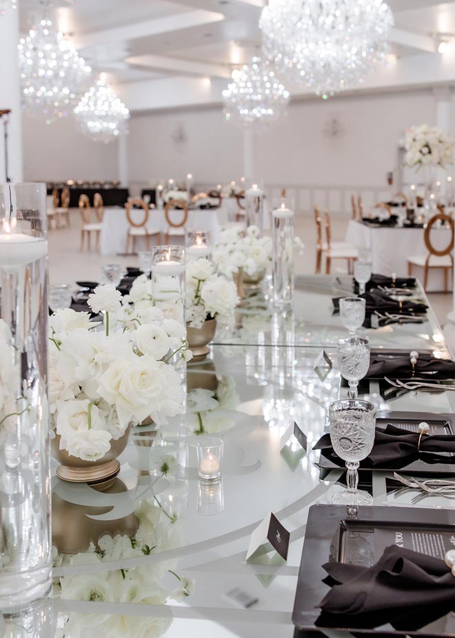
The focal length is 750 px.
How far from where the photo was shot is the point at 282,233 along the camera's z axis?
3.28 m

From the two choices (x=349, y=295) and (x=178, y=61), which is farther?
(x=178, y=61)

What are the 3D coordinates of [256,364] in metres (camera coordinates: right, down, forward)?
(0.09, 0.14, 2.33)

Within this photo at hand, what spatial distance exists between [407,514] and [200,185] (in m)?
19.8

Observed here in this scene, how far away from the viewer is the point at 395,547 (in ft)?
3.45

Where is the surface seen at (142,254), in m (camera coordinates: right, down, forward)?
(-0.41, -0.31, 3.62)

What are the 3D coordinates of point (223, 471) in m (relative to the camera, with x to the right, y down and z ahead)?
(-0.01, 0.30, 1.49)

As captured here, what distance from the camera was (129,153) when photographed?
2216cm

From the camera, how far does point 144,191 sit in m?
16.8

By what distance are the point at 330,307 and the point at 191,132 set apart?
17.9 meters

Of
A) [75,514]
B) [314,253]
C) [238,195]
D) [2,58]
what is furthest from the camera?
[238,195]

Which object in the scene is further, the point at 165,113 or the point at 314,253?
the point at 165,113

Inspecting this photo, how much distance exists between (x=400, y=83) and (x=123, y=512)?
14.5m

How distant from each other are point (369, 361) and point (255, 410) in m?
0.44

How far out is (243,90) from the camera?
39.5ft

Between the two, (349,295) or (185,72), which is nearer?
(349,295)

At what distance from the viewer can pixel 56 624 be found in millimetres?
980

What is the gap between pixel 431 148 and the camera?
8.70m

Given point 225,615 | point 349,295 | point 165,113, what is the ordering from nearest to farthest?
point 225,615, point 349,295, point 165,113

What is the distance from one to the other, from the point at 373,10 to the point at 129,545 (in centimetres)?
619

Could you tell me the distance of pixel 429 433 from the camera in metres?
1.68

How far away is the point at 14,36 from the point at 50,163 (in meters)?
15.0

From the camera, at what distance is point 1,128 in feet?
22.0
